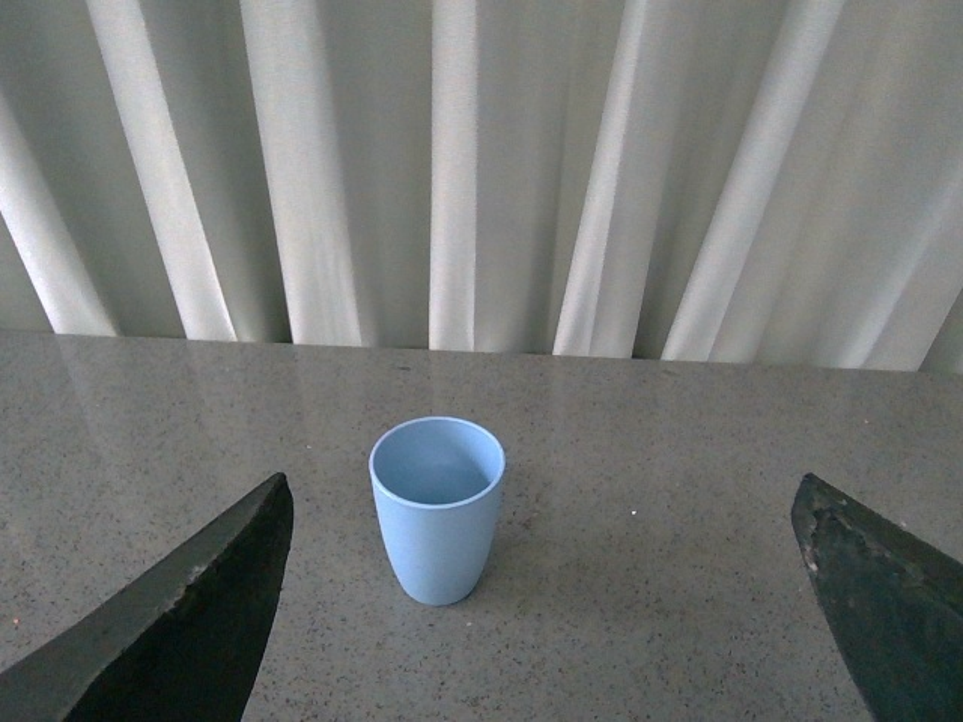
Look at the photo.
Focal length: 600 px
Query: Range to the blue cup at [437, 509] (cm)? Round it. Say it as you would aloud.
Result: thirty-one centimetres
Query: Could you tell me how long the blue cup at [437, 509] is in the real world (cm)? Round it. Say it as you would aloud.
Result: twelve centimetres
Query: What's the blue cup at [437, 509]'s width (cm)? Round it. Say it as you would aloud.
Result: seven centimetres
